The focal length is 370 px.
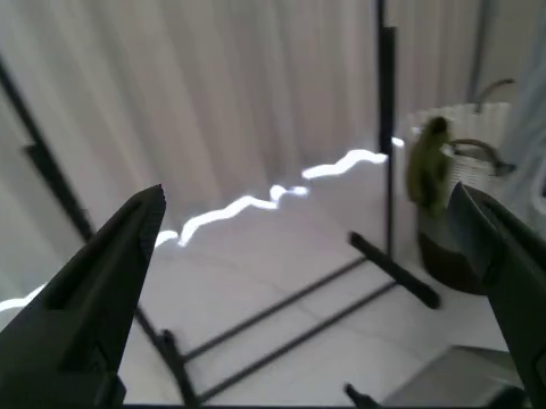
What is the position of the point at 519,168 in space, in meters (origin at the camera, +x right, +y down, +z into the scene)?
(0.517, -0.075, 0.761)

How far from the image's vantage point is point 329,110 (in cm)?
165.5

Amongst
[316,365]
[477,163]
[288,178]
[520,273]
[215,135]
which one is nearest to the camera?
[520,273]

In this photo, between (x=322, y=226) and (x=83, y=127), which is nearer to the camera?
(x=83, y=127)

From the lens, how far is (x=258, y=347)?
1089mm

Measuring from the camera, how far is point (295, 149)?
1640 millimetres

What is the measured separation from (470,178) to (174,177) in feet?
3.470

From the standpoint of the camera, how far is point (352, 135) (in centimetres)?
179.2

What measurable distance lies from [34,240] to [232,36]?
1012mm

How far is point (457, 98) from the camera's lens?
197.6cm

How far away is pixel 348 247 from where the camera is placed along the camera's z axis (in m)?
1.373

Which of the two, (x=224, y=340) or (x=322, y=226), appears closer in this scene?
(x=224, y=340)

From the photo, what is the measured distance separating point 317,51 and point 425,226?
0.848 m

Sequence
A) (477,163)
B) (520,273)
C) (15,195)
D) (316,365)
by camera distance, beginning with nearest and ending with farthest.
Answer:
1. (520,273)
2. (477,163)
3. (316,365)
4. (15,195)

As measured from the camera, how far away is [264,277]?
1320mm

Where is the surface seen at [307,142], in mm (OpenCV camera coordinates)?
(162, -282, 1688)

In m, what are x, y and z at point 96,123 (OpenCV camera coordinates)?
(-0.596, -0.275, 1.253)

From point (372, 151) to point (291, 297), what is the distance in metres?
0.952

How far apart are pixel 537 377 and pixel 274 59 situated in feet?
4.654

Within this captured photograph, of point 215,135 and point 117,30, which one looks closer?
point 117,30

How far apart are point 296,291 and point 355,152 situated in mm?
886

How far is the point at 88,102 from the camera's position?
1.215m

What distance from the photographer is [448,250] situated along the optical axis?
3.408ft
